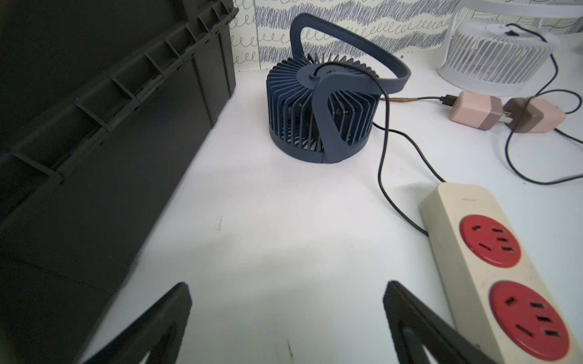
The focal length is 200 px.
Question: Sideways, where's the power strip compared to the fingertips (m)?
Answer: It comes to 0.124m right.

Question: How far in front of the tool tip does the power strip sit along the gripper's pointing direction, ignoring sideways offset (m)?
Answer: 0.007m along the approach axis.

